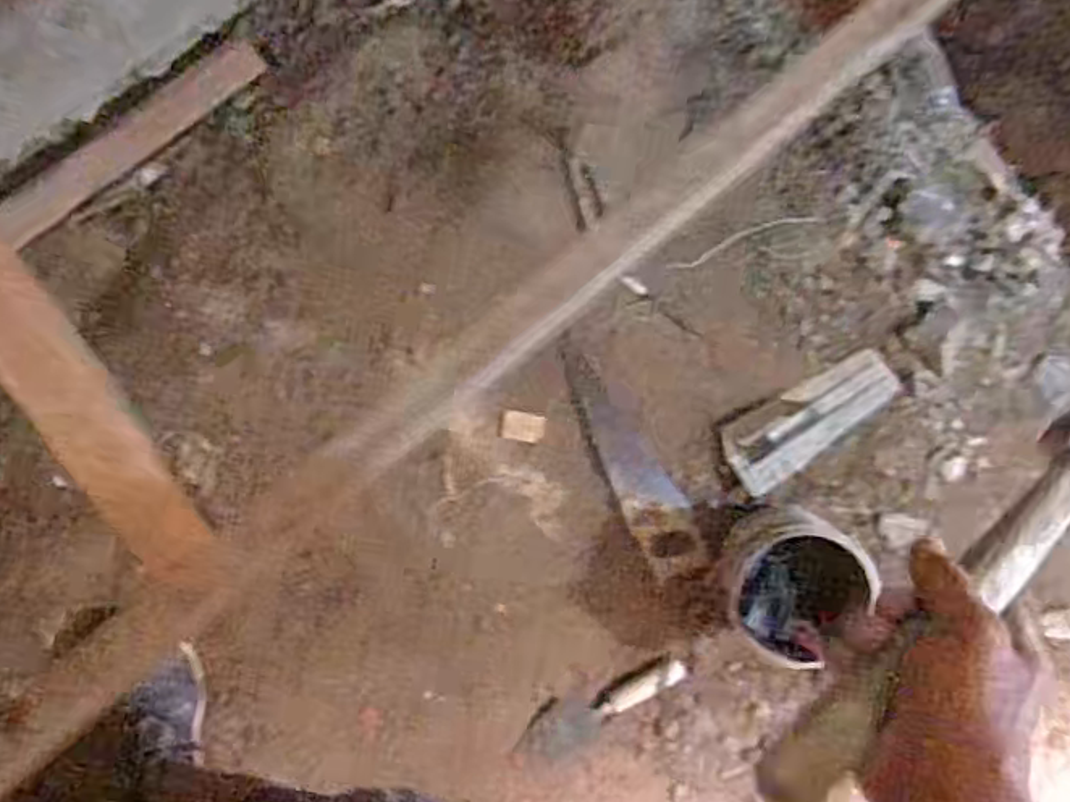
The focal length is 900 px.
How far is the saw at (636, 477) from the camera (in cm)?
129.0
